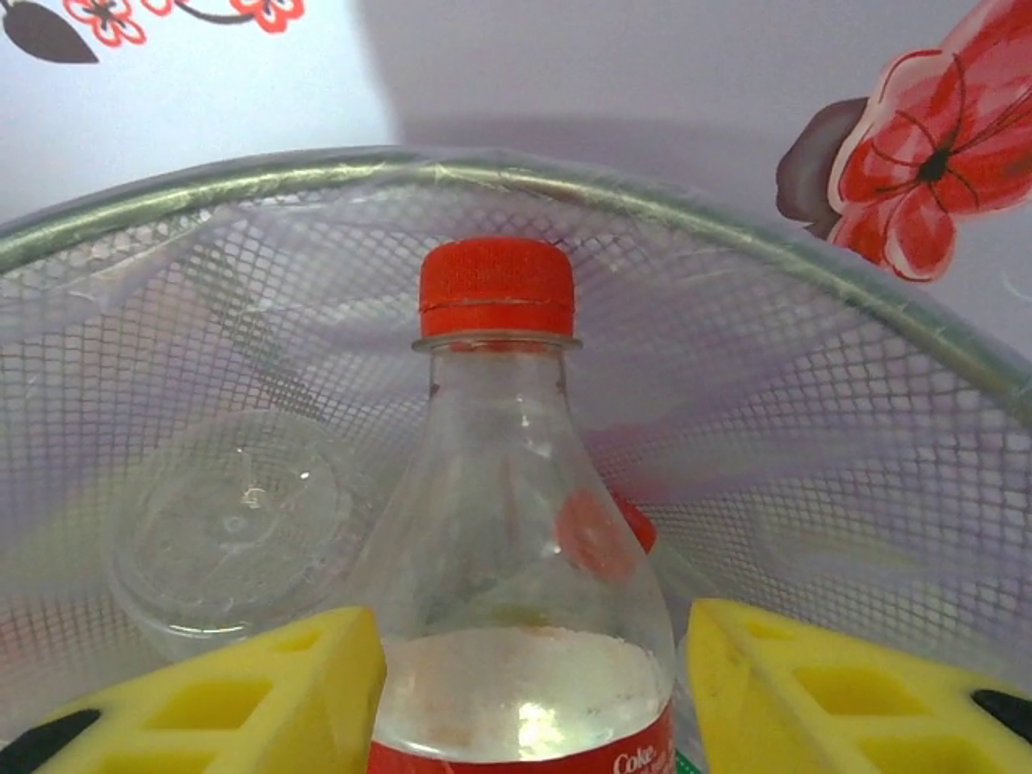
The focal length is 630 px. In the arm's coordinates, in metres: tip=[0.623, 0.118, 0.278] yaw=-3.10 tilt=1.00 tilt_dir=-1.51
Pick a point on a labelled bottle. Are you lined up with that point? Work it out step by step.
Labelled bottle: at (503, 573)
Where the gripper would land, going straight down: (532, 634)
Error right in the picture ≈ -0.004 m
Error up in the picture ≈ 0.007 m
Picture right, in the arm's axes = (cos(yaw), sin(yaw)) = (cos(-3.10), sin(-3.10)) = (-0.999, -0.042)
Picture up, in the arm's axes = (-sin(yaw), cos(yaw)) = (0.042, -0.999)
Move = error right × picture right + error up × picture up = -0.004 × (-0.999, -0.042) + 0.007 × (0.042, -0.999) = (0.004, -0.007) m
New position = tip + move = (0.623, 0.118) + (0.004, -0.007) = (0.627, 0.111) m
Length of the move = √(0.004² + (-0.007)²) = 0.008 m
Lined up (within 0.02 m)? 0.008 < 0.02, so yes
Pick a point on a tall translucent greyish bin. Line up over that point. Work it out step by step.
Tall translucent greyish bin: at (818, 436)
Where the gripper would land, going straight down: (532, 634)
Error right in the picture ≈ 0.057 m
Error up in the picture ≈ 0.038 m
Picture right, in the arm's axes = (cos(yaw), sin(yaw)) = (cos(-3.10), sin(-3.10)) = (-0.999, -0.042)
Picture up, in the arm's axes = (-sin(yaw), cos(yaw)) = (0.042, -0.999)
Move = error right × picture right + error up × picture up = 0.057 × (-0.999, -0.042) + 0.038 × (0.042, -0.999) = (-0.055, -0.040) m
New position = tip + move = (0.623, 0.118) + (-0.055, -0.040) = (0.568, 0.078) m
Length of the move = √((-0.055)² + (-0.040)²) = 0.068 m
Lined up before the move (within 0.02 m)? 0.068 ≥ 0.02, so no
